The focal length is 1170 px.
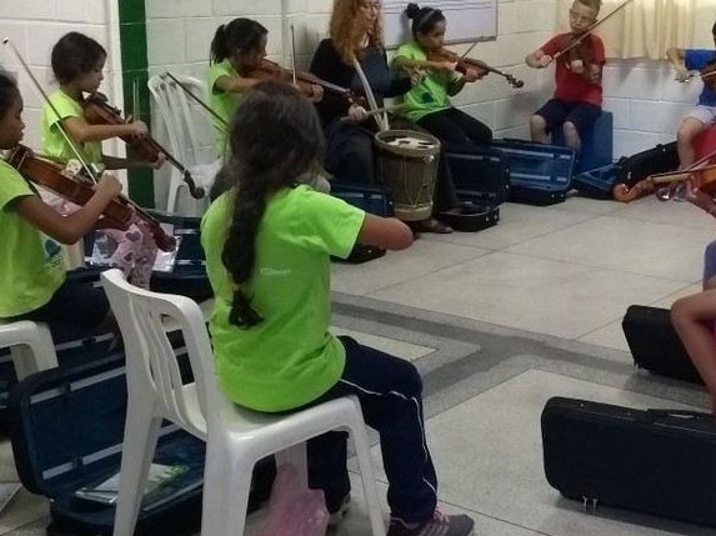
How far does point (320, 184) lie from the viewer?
4790 millimetres

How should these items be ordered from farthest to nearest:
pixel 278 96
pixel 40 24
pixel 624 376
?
1. pixel 40 24
2. pixel 624 376
3. pixel 278 96

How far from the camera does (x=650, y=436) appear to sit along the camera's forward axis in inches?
101

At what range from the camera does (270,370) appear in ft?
7.39

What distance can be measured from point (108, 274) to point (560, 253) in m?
3.08

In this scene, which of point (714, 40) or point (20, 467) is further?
point (714, 40)

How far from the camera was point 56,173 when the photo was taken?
3.01 m

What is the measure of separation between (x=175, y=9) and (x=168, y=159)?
3.51 feet

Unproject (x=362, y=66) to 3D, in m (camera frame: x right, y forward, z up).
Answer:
(0.02, 5.46, 0.94)

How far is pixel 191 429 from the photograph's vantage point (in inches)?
88.4

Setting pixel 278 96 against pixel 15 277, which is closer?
pixel 278 96

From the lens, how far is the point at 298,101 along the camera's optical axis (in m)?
2.24

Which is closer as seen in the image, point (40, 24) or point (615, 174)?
point (40, 24)

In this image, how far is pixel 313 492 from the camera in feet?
7.77

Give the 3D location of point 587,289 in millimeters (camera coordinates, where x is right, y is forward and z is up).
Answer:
(887, 4476, -82)

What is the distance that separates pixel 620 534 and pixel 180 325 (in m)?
1.14

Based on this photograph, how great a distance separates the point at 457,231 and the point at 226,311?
127 inches

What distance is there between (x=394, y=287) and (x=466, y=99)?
2293 millimetres

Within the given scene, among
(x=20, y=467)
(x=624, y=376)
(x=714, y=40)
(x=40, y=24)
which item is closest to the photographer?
(x=20, y=467)

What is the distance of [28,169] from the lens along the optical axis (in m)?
2.95

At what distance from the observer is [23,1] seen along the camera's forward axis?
15.9 feet

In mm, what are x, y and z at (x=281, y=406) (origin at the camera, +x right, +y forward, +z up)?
(-145, 2265, -266)

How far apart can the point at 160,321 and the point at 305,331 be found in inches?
10.7
